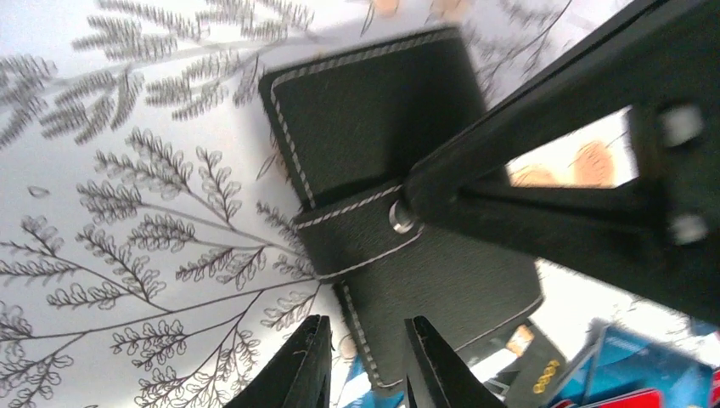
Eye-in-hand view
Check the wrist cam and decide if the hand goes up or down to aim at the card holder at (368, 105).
up
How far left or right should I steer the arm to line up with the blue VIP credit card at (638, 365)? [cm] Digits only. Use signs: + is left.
-12.8
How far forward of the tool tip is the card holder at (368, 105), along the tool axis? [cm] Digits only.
4.3
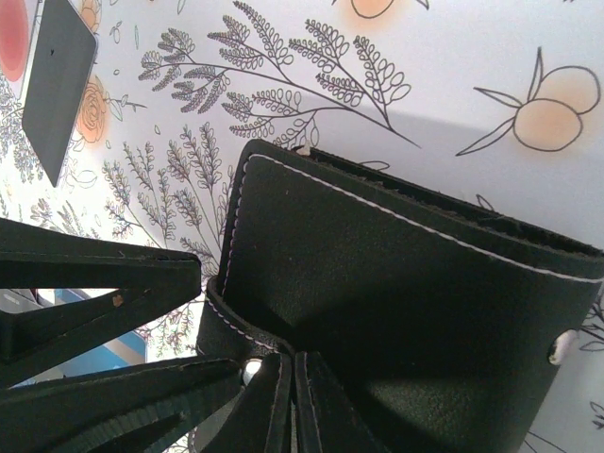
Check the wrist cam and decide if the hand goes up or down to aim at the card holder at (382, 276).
up
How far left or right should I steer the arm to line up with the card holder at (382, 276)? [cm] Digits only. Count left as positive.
-1.6
